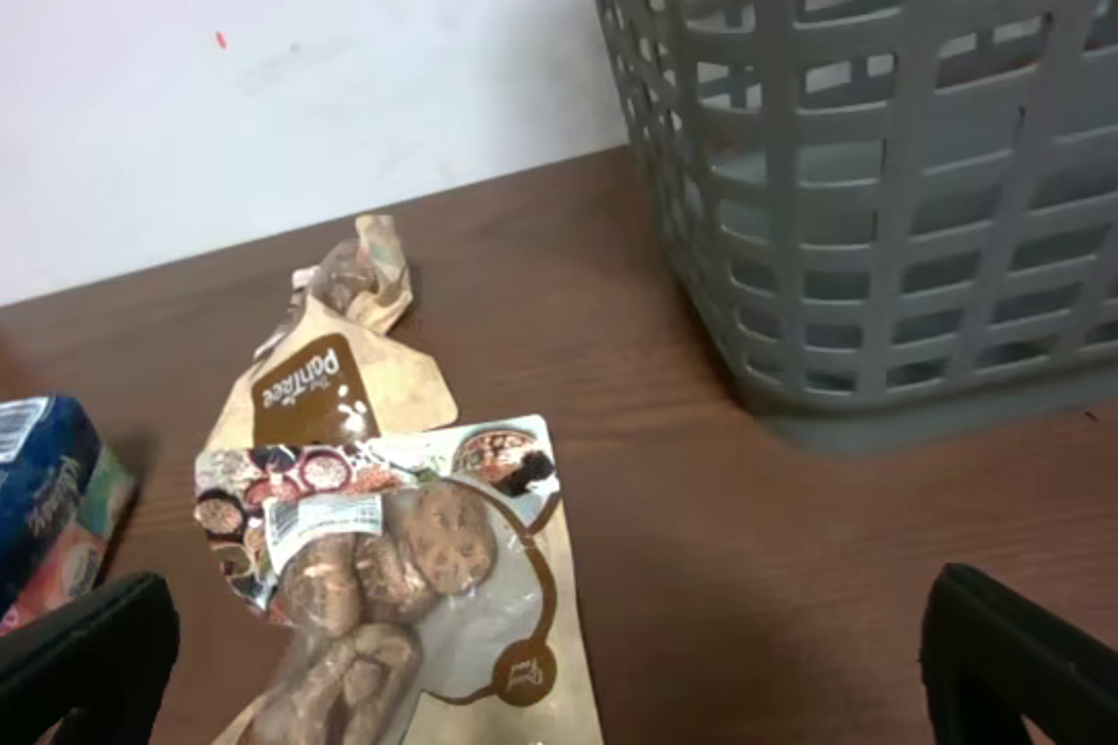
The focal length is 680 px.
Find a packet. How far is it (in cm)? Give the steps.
Position in the image: (398, 555)
Endpoints: (248, 605), (572, 578)
Size in the image = sqrt((572 - 248)^2 + (605 - 578)^2) = 325 px
Real size: about 12.8 cm
Depth = focal length * real size / size in the image = 680 * 12.8 / 325 = 26.8 cm
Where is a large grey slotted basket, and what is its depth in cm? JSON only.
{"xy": [891, 143], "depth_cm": 17.4}
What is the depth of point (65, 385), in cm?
51.8
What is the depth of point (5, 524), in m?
0.295
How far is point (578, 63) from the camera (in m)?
0.556
